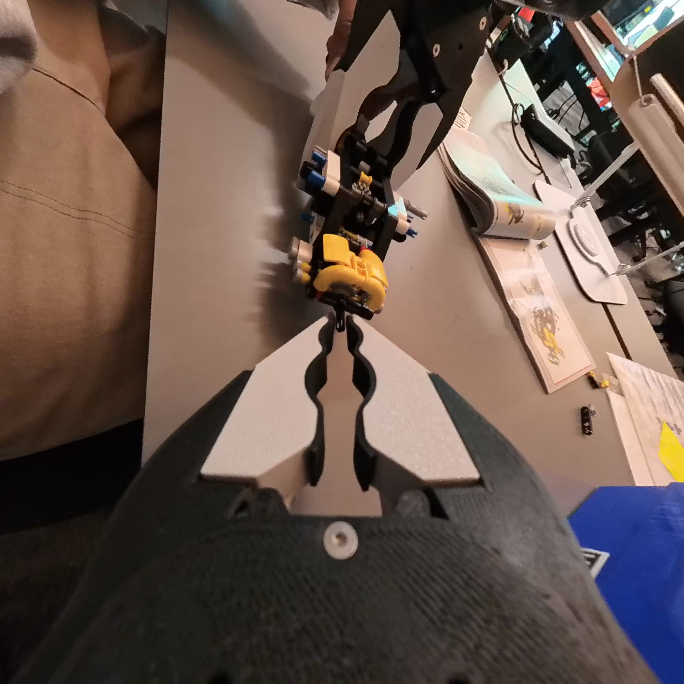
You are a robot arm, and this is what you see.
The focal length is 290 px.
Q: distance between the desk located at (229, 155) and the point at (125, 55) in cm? 14.5 cm
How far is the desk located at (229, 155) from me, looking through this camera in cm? 20.7 cm
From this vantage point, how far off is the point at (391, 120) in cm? 23.1 cm
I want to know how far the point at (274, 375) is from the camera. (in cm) 9.3 cm
